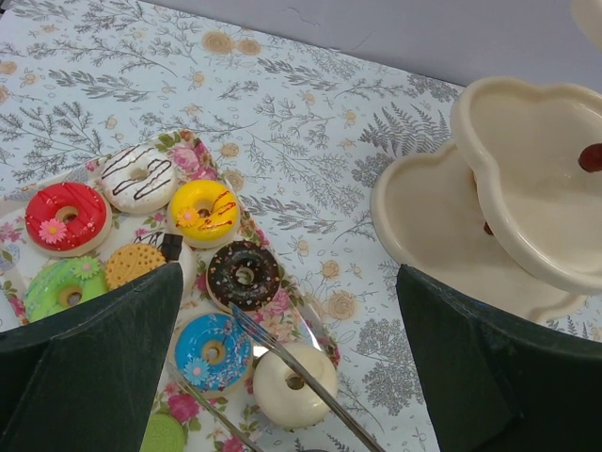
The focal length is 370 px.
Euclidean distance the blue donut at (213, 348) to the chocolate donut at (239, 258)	0.081 m.
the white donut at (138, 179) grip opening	0.066 m.
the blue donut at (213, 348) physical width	0.056 m.
